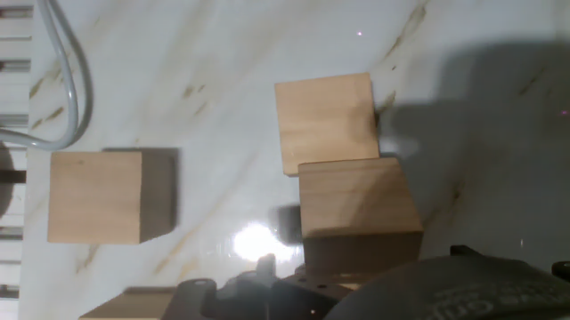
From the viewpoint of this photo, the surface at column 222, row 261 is 31 cm away.
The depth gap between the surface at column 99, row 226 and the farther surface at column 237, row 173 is 6 cm.
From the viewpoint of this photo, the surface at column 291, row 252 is 30 cm away.
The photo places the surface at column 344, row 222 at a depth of 21 cm.
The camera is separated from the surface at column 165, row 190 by 30 cm.
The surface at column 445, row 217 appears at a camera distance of 30 cm.
